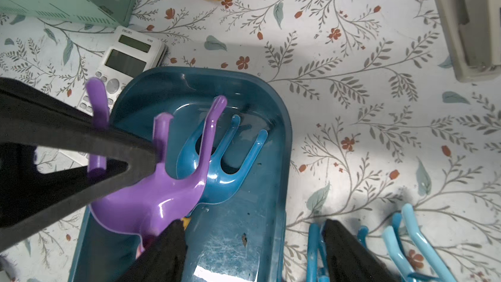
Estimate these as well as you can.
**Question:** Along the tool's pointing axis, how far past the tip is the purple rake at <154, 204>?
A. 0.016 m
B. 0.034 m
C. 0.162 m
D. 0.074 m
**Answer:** B.

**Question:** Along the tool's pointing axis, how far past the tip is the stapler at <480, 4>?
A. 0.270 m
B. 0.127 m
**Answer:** B.

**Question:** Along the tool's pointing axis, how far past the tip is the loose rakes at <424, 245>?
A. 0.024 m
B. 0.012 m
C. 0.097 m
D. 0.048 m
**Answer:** D.

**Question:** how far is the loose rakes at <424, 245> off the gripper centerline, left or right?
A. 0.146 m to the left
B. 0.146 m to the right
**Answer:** B.

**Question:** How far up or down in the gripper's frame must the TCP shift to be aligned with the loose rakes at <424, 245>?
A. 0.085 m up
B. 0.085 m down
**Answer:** B.

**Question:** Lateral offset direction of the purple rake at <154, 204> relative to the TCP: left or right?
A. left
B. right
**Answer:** A.

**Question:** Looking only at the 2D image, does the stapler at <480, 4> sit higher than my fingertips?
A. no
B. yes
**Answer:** B.

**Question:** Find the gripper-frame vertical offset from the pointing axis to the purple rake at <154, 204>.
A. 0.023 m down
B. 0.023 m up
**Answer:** A.

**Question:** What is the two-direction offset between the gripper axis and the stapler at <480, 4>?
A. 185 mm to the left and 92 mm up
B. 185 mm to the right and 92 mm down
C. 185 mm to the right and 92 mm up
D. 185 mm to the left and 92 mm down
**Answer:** C.

